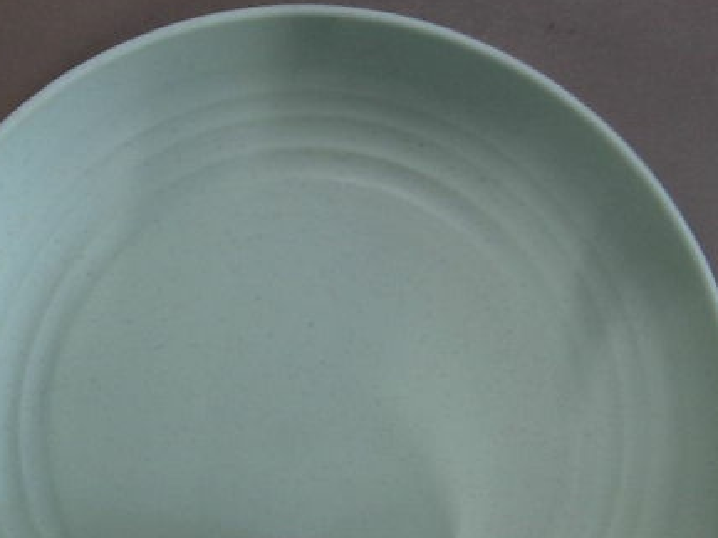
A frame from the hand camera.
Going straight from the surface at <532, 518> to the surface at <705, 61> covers 13.8 cm.
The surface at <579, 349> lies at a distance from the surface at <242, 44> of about 12.2 cm.
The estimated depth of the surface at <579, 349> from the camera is 21.5 cm.
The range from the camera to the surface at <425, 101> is 21.2 cm.
